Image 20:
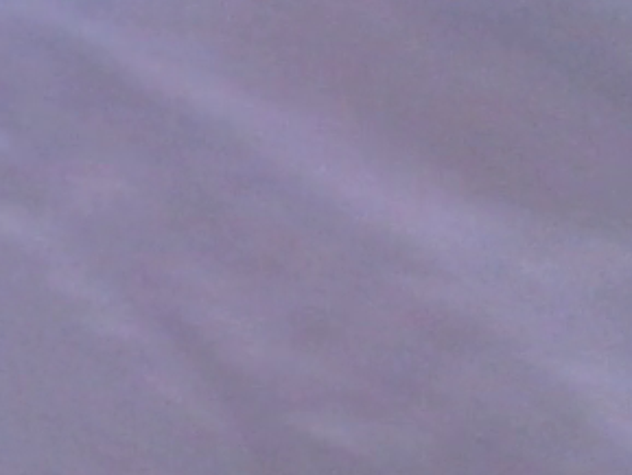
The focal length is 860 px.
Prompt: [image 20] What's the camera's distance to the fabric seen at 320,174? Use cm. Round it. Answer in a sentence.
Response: That's 16 centimetres.

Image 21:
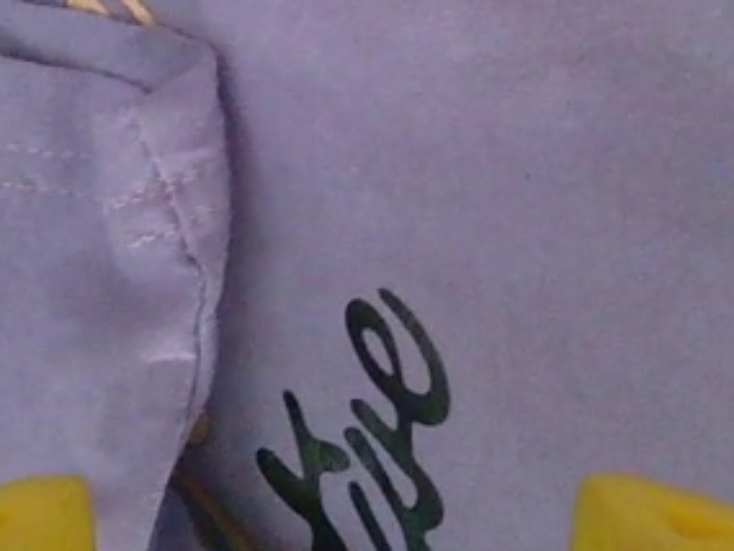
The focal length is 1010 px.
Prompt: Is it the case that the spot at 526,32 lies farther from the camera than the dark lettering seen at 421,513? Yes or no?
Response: No.

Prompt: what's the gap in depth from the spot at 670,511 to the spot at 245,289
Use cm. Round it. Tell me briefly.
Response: Approximately 7 centimetres.

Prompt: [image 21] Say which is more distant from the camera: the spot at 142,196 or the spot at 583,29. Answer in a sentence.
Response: The spot at 142,196 lies farther out.

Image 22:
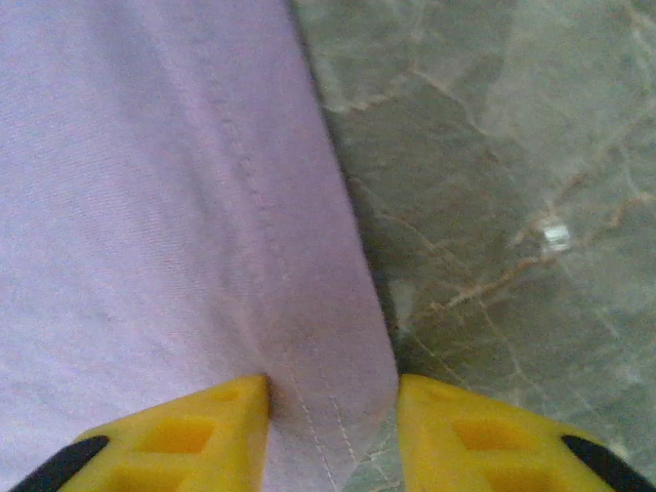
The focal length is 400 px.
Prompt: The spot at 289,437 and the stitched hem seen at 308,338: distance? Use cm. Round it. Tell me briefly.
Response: Somewhere around 3 centimetres.

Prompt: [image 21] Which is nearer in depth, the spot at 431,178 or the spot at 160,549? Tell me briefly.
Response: Closer: the spot at 431,178

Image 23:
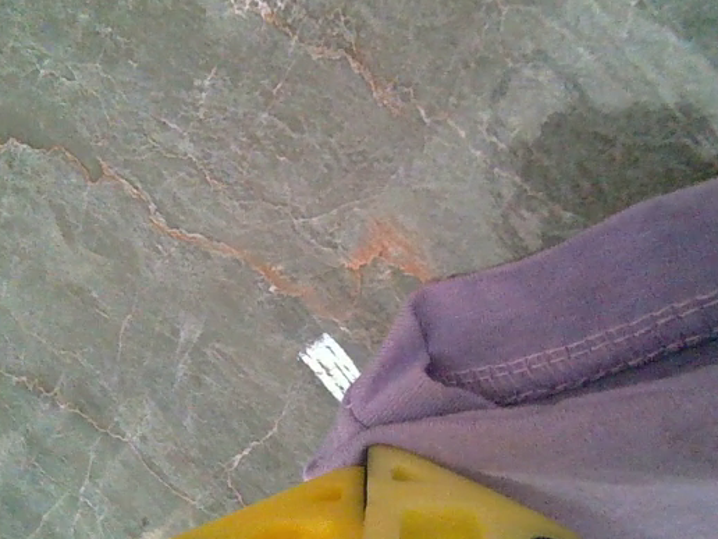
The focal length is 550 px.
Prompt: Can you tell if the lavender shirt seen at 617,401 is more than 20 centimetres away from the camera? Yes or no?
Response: No.

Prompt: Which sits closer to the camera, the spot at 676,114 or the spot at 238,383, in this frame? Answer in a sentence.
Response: The spot at 676,114 is nearer.

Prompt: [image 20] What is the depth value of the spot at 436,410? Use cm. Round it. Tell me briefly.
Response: Roughly 17 centimetres from the viewpoint.

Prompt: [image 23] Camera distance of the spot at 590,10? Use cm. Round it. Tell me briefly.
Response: Roughly 8 centimetres from the viewpoint.

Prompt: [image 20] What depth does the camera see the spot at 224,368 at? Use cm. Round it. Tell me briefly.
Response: 17 centimetres or so.

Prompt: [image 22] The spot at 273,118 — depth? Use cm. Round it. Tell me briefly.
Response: Close to 7 centimetres.

